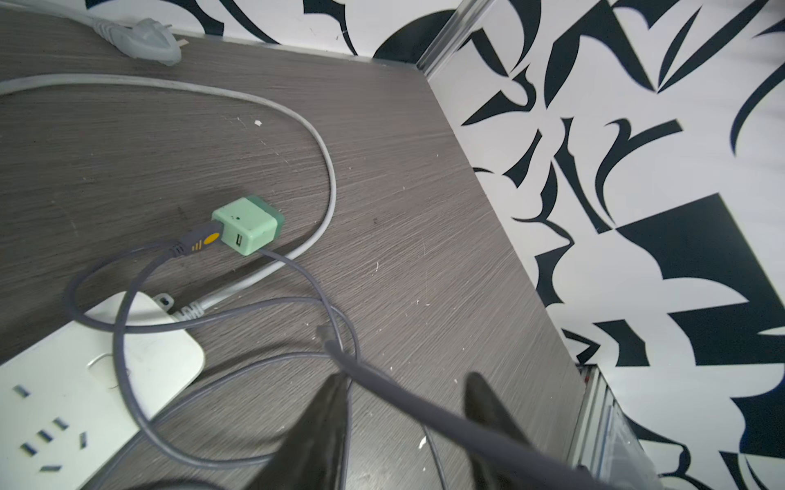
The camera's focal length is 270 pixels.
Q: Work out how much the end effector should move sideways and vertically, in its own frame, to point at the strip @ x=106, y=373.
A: Left: 7.0 inches, down: 2.2 inches.
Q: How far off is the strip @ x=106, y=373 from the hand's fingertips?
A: Roughly 7.6 inches.
